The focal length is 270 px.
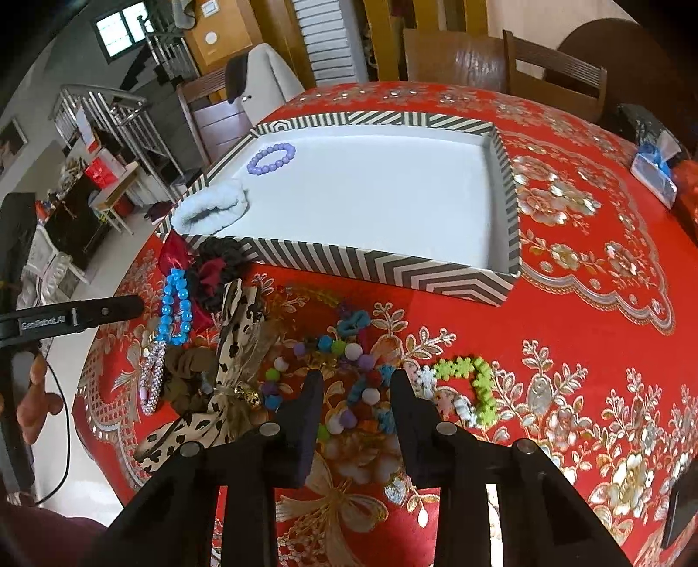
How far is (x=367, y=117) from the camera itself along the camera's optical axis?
0.271 m

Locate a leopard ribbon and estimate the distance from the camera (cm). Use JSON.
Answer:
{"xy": [231, 349], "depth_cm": 15.7}

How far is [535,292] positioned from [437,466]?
158mm

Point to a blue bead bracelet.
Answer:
(175, 305)

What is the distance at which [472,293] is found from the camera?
0.523ft

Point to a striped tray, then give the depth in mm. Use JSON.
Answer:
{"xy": [371, 266], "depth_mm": 168}

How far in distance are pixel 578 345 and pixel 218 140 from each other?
114.3cm

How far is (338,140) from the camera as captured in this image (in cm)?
29.7

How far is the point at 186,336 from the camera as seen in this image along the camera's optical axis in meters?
0.190

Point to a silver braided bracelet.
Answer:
(151, 384)

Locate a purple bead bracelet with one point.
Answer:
(271, 158)

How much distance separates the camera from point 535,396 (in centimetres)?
13.1

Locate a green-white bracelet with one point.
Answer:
[467,388]

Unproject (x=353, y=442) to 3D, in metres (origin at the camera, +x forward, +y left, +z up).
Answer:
(0.141, -0.001, -0.076)

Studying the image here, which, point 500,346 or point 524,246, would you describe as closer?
point 500,346

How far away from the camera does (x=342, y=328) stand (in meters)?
0.173

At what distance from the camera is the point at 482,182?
221mm

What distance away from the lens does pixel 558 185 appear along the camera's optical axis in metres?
0.212

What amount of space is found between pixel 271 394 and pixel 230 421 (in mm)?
31

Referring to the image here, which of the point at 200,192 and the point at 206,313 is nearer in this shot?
the point at 206,313

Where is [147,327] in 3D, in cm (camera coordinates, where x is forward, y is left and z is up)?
(21.1, 20.4, -1.8)

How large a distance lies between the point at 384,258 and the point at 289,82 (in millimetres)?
880

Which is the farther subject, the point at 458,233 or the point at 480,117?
the point at 480,117
